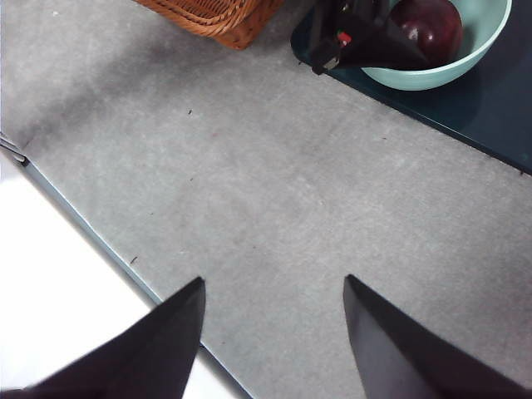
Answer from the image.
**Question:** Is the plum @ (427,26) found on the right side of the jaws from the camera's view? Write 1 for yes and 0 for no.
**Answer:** 1

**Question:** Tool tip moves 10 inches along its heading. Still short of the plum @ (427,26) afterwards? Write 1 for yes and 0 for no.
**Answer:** 0

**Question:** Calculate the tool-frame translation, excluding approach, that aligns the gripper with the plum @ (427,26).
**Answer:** right by 4.4 inches and up by 3.5 inches

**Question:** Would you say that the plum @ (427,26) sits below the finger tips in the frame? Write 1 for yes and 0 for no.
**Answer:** 0

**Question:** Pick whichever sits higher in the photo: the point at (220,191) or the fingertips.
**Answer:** the point at (220,191)

